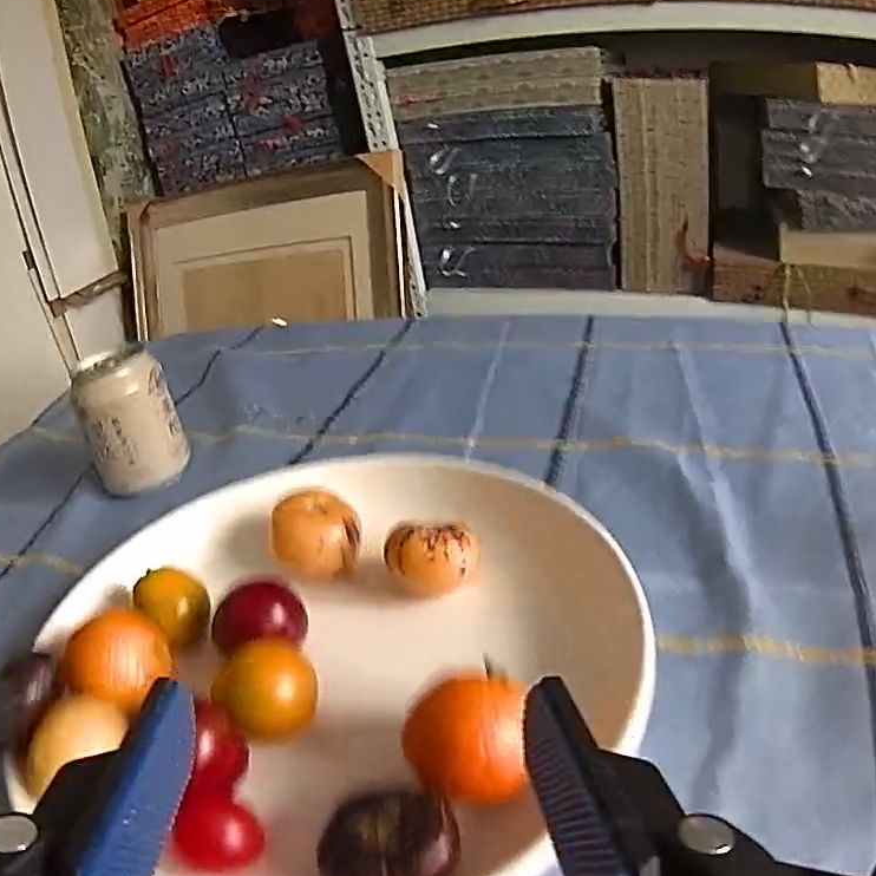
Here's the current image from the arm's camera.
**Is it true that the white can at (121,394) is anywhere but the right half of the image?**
Yes.

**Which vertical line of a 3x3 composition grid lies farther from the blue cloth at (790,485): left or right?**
Left.

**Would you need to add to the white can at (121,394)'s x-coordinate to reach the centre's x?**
Yes.

